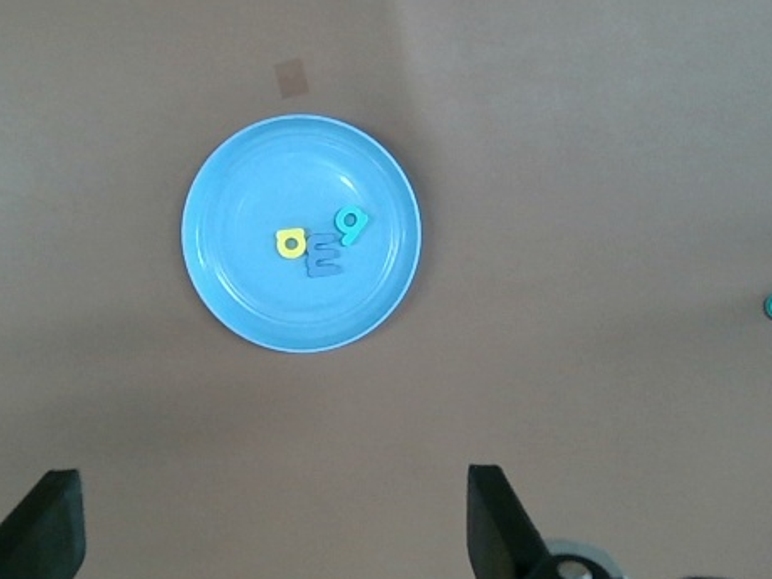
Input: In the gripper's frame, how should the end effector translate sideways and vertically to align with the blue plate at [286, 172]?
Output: Left 0.7 in, then up 3.2 in.
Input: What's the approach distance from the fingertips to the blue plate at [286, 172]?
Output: 15.7 in.
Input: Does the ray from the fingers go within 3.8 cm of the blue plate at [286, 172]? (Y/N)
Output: N.
